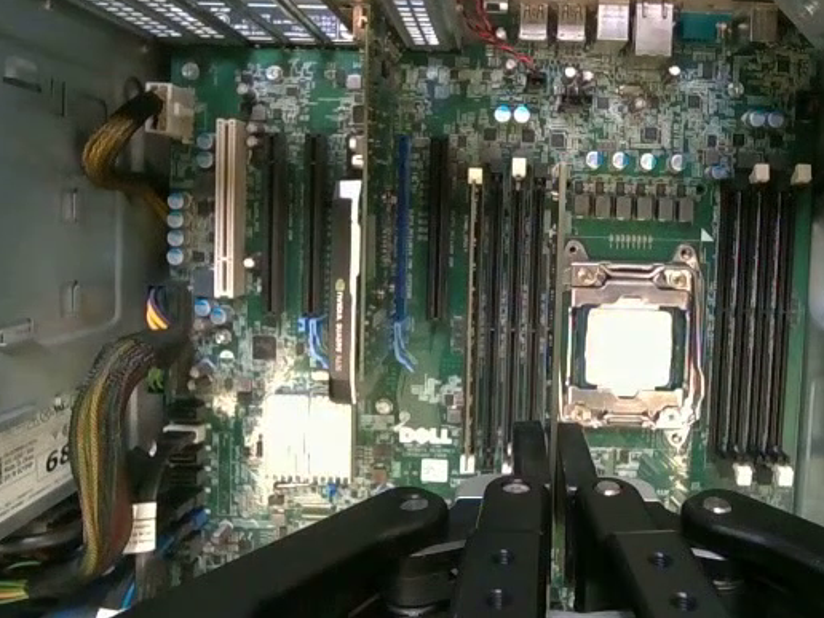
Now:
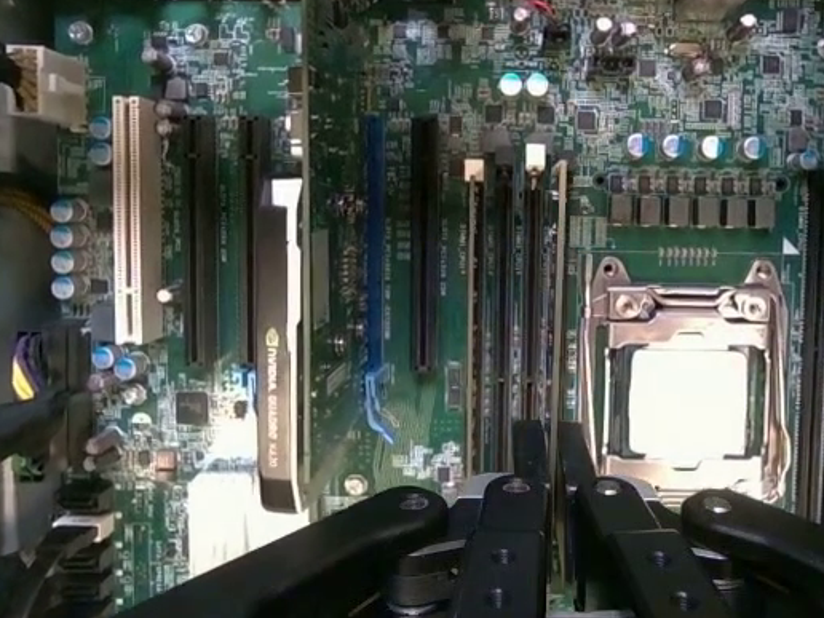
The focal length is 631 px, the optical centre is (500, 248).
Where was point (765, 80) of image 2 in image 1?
[689, 113]
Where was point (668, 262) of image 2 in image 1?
[616, 245]
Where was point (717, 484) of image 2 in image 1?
[651, 409]
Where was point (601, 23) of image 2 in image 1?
[568, 71]
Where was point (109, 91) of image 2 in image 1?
[209, 114]
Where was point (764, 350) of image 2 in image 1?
[685, 311]
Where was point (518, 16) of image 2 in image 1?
[508, 65]
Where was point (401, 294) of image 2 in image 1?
[420, 265]
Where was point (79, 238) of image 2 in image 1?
[186, 221]
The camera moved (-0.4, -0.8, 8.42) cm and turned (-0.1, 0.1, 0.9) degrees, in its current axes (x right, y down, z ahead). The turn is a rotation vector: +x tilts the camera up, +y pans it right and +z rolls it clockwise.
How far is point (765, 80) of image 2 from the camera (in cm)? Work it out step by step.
Same point in image 1: (689, 113)
Lens distortion: small
With the camera's turn undone = (689, 113) rotated by (0.1, -0.1, -0.9) degrees = (686, 109)
Parallax in x = 686 − 765 = -79 px
Pixels from centre = 686 − 500 = 186 px
Depth = (focal length × move right − pixels from centre × move ahead) ÷ parallax = (631 × (-0.4) − 186 × 8.42) ÷ (-79) = (-252.4 − 1566.12) ÷ (-79) = -1818.52 ÷ (-79) = 23.0 cm
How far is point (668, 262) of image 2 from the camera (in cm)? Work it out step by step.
Same point in image 1: (616, 245)
Lens distortion: small
With the camera's turn undone = (616, 245) rotated by (0.1, -0.1, -0.9) degrees = (615, 242)
Parallax in x = 615 − 668 = -53 px
Pixels from centre = 615 − 500 = 115 px
Depth = (focal length × move right − pixels from centre × move ahead) ÷ parallax = (631 × (-0.4) − 115 × 8.42) ÷ (-53) = (-252.4 − 968.3) ÷ (-53) = -1220.7 ÷ (-53) = 23.0 cm
